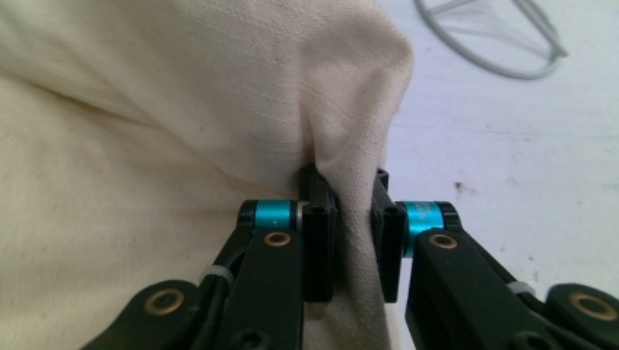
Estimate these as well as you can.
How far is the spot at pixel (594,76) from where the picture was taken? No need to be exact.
The depth is 27 cm.

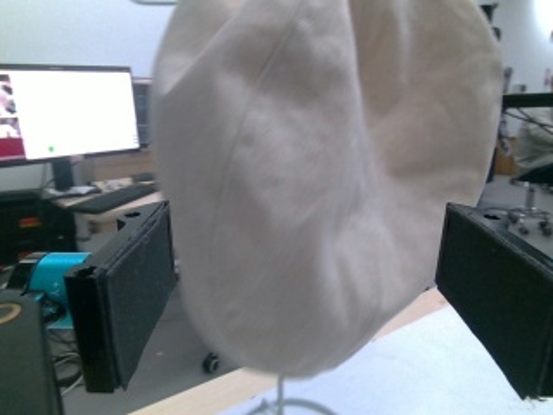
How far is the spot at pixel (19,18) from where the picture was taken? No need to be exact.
The depth is 237 cm.

